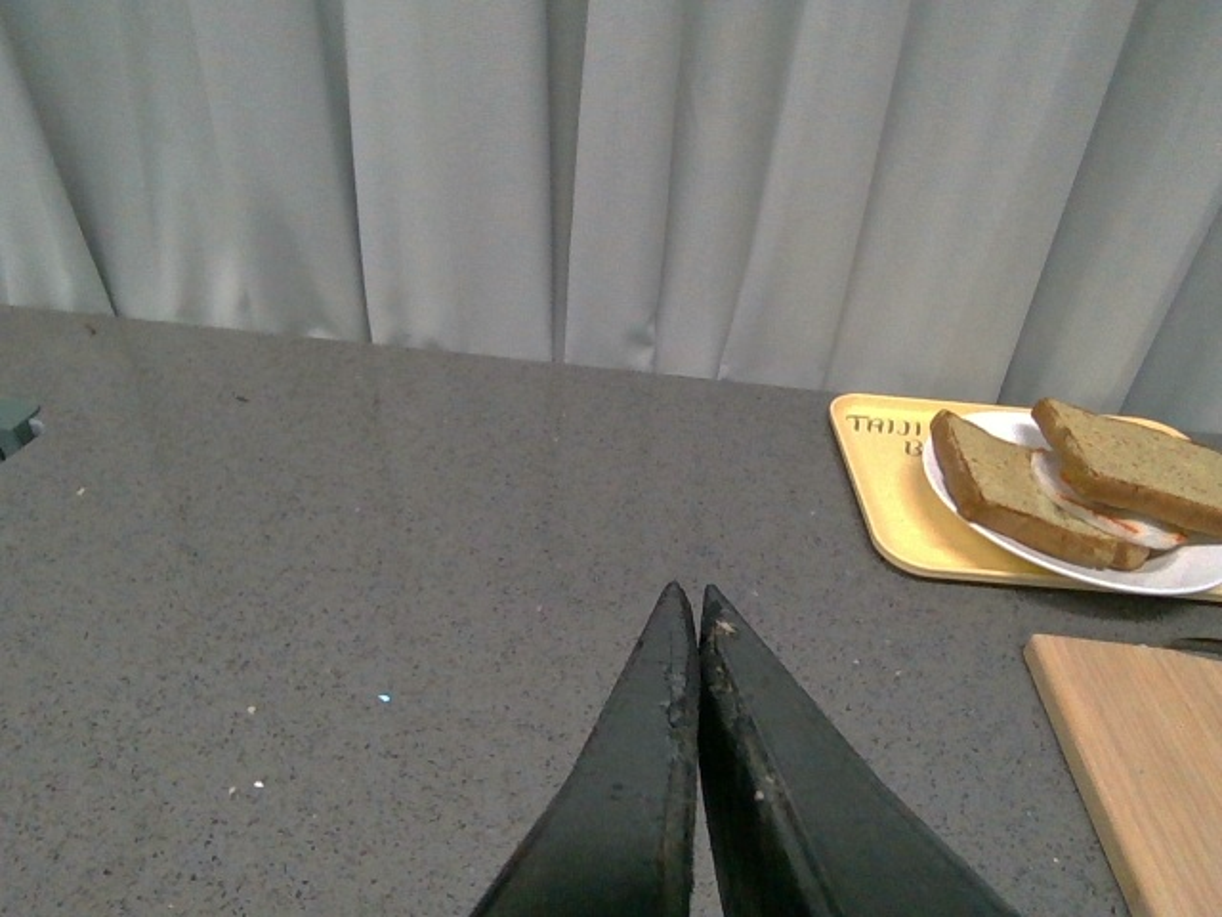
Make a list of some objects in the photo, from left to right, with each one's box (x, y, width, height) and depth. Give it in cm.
yellow tray: [831, 394, 267, 196], 63.8 cm
white plate: [922, 411, 300, 185], 48.4 cm
bread slice: [930, 411, 219, 158], 50.0 cm
wooden cutting board: [1025, 634, 197, 283], 38.7 cm
bread slice: [1031, 399, 191, 138], 49.2 cm

